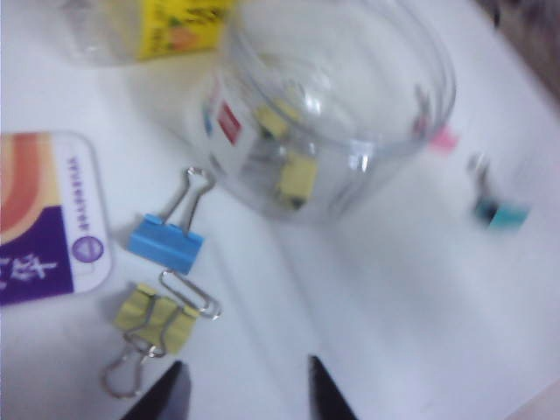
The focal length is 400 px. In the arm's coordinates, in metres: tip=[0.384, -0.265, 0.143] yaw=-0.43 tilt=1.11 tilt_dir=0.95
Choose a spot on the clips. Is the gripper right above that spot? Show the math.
Clips: at (158, 318)
Where the gripper would land: (196, 401)
Error right in the image: about -0.018 m
Error up in the image: about 0.026 m
Image right, in the arm's axes = (cos(yaw), sin(yaw)) = (cos(-0.43), sin(-0.43)) = (0.909, -0.417)
Image up, in the arm's axes = (-sin(yaw), cos(yaw)) = (0.417, 0.909)
Move = error right * image right + error up * image up = -0.018 * (0.909, -0.417) + 0.026 * (0.417, 0.909) = (-0.006, 0.031) m
Goal = tip + move = (0.384, -0.265) + (-0.006, 0.031) = (0.378, -0.234) m
Length of the move = sqrt((-0.006)^2 + 0.031^2) = 0.032 m
Lined up (within 0.02 m)? 0.032 >= 0.02, so no
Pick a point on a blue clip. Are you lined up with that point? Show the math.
Blue clip: at (167, 242)
Where the gripper would land: (196, 401)
Error right in the image: about -0.022 m
Error up in the image: about 0.053 m
Image right, in the arm's axes = (cos(yaw), sin(yaw)) = (cos(-0.43), sin(-0.43)) = (0.909, -0.417)
Image up, in the arm's axes = (-sin(yaw), cos(yaw)) = (0.417, 0.909)
Move = error right * image right + error up * image up = -0.022 * (0.909, -0.417) + 0.053 * (0.417, 0.909) = (0.002, 0.057) m
Goal = tip + move = (0.384, -0.265) + (0.002, 0.057) = (0.386, -0.208) m
Length of the move = sqrt(0.002^2 + 0.057^2) = 0.057 m
Lined up (within 0.02 m)? 0.057 >= 0.02, so no
